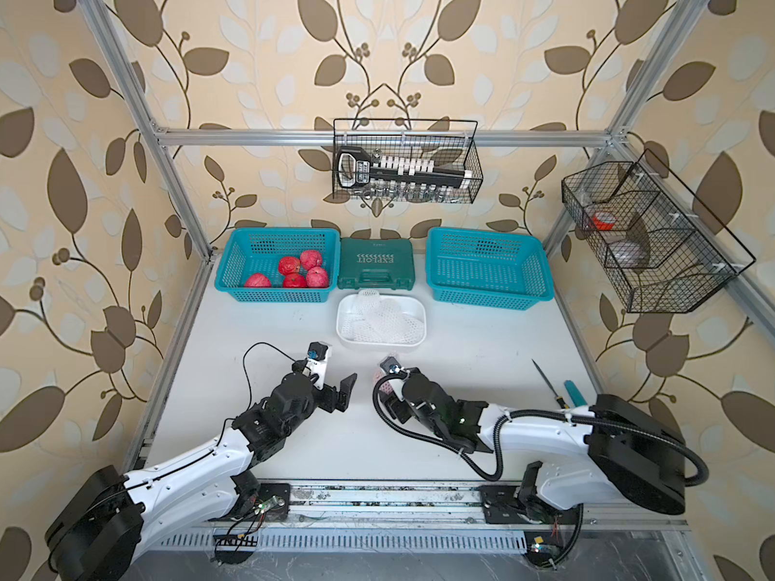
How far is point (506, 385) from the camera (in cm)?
91.2
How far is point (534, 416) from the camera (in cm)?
53.8
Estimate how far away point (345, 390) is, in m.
0.735
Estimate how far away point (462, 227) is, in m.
1.189
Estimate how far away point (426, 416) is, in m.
0.654
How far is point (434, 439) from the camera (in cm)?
61.7
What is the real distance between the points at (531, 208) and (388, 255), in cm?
46.6
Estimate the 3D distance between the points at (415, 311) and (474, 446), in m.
0.460
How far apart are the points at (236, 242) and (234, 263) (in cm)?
6.8
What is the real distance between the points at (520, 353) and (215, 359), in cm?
84.0
